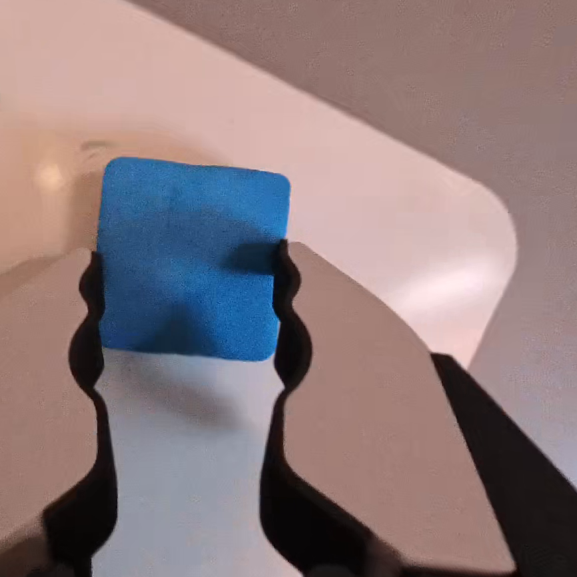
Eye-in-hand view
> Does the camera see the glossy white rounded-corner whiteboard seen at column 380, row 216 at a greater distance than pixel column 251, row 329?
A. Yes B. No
A
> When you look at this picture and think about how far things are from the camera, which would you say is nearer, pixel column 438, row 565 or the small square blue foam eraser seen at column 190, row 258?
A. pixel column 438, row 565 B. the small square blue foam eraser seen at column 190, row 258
A
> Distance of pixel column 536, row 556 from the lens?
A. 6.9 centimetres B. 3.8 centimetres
A
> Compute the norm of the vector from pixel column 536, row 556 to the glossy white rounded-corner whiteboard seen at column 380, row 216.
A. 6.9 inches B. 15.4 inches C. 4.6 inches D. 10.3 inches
C
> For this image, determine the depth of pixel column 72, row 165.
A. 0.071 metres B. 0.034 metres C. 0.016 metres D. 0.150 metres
D
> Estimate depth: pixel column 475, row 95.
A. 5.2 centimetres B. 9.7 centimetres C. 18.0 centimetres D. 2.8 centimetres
C
